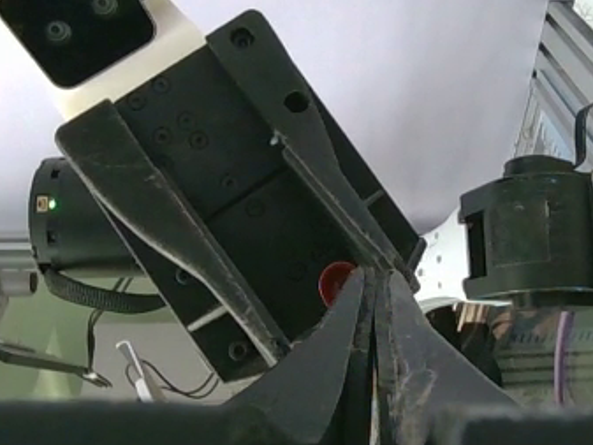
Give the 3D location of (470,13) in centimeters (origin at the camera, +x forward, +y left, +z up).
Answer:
(63.8, -16.6, 20.0)

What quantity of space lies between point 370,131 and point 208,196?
506mm

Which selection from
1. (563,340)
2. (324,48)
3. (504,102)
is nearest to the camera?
(563,340)

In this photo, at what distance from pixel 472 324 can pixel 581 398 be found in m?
0.230

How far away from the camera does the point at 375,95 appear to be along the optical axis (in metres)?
0.689

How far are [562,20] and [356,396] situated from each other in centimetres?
60.9

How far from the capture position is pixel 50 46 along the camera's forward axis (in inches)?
9.50

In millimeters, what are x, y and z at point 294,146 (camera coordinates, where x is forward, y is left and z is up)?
(202, 0, 22)

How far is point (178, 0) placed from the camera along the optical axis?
0.618 metres

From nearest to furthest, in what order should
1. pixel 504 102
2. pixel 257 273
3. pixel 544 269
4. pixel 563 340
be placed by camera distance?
pixel 257 273 → pixel 544 269 → pixel 563 340 → pixel 504 102

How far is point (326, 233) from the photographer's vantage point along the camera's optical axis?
22.2 cm

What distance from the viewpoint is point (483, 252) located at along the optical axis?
40.8 cm

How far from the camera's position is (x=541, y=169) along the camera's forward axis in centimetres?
38.3

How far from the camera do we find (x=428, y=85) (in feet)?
2.244

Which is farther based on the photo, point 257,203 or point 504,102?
point 504,102

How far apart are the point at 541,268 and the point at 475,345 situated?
1.442 ft

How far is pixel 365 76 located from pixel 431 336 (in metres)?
0.597

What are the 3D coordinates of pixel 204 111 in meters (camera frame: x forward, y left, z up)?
(0.232, 0.030, 0.037)

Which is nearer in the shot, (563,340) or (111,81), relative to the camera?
(111,81)

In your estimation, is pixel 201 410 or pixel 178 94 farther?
pixel 178 94

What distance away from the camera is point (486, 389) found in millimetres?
82

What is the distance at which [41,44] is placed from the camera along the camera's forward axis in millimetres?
240

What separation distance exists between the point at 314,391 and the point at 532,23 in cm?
64.5
